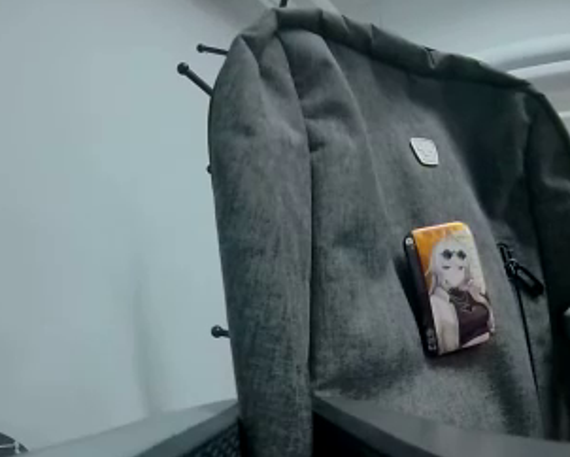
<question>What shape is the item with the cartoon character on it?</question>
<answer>Rectangular with rounded corners</answer>
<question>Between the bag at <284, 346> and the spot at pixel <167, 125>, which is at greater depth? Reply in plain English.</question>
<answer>Between the bag at <284, 346> and the spot at pixel <167, 125>, the more distant from the lens is the spot at pixel <167, 125>.</answer>
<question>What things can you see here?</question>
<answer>A backpack, an item with a character picture, a small badge, a zipper pull, black pegs and a wall</answer>
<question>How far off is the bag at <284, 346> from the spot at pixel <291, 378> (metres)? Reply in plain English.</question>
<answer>Straight-line distance, the spot at pixel <291, 378> to the bag at <284, 346>: 0.011m.</answer>
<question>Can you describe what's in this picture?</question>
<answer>A dark grey fabric backpack stands against a pale wall, with a small rectangular item showing an anime-style character with light hair on its front.</answer>
